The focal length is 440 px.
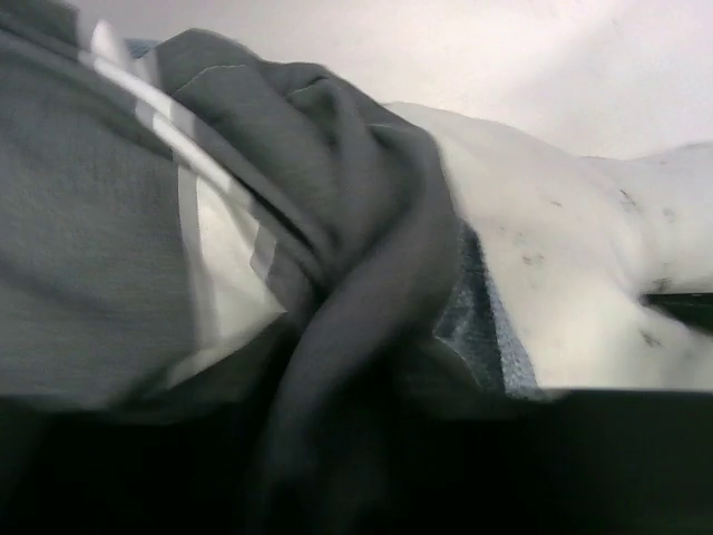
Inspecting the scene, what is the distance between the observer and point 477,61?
0.288m

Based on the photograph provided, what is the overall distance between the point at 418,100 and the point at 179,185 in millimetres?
201

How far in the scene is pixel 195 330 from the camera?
11.6 cm

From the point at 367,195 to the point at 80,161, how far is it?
0.089 metres

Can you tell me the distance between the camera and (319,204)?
128 millimetres

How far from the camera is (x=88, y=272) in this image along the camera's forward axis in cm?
11.9

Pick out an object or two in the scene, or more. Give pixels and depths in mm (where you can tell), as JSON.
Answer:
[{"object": "pillow", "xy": [579, 256]}, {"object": "pillowcase", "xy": [113, 223], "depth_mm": 126}]

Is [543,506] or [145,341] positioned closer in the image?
[543,506]

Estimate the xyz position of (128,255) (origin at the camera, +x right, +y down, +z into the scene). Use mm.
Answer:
(-63, -5, 122)

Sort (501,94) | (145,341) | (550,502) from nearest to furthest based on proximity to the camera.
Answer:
(550,502)
(145,341)
(501,94)

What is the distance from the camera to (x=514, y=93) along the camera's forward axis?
0.294m

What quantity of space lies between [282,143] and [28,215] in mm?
75

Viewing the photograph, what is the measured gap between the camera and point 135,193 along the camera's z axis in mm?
130

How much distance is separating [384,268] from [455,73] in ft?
0.755

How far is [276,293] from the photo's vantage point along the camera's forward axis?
120 millimetres

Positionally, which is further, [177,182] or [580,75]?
[580,75]

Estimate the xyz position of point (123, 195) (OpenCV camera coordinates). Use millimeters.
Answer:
(-69, -24, 130)

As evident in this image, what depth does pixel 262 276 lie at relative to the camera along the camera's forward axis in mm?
122
